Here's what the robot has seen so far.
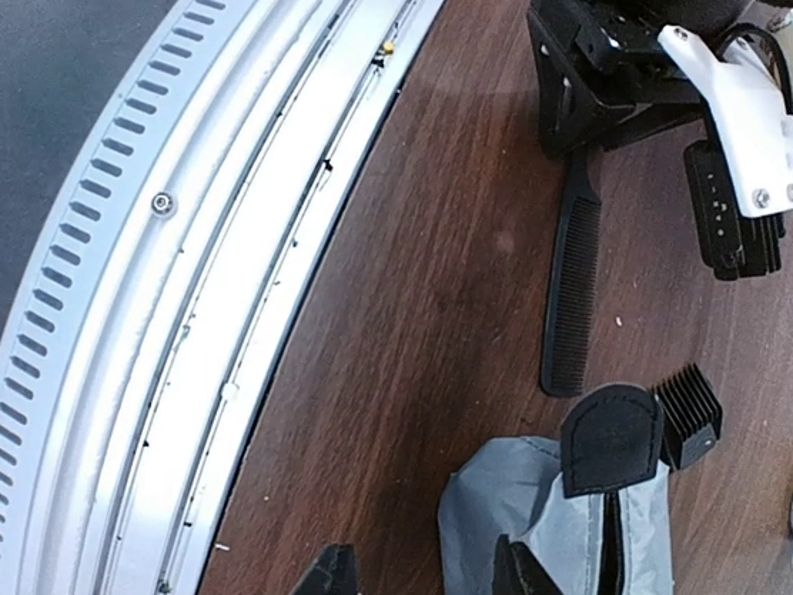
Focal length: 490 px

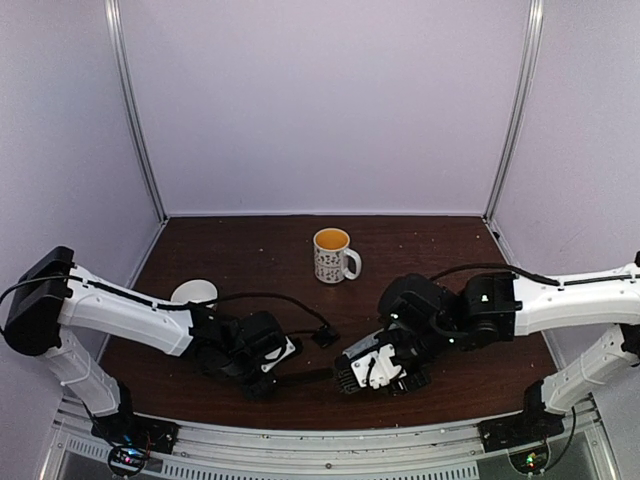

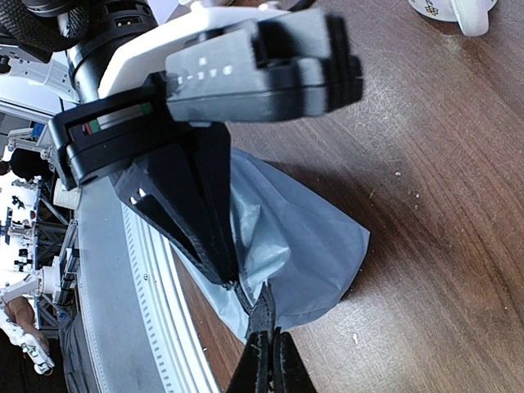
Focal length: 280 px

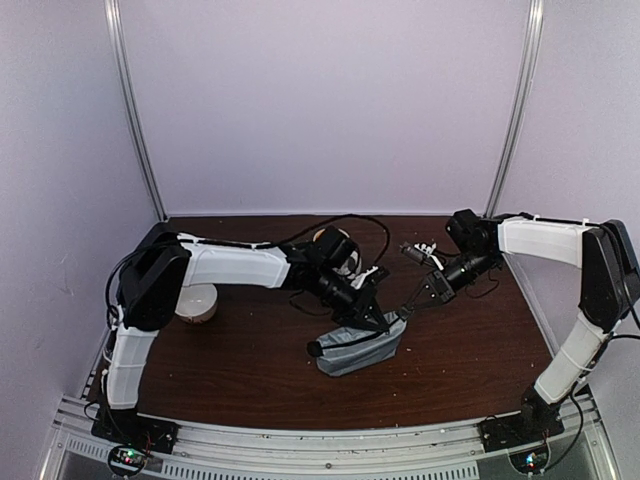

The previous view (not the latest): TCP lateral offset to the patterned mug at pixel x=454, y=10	Right by 4.3 inches.
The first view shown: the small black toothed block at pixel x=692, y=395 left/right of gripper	Right.
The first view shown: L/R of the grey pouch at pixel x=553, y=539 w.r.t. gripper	Right.
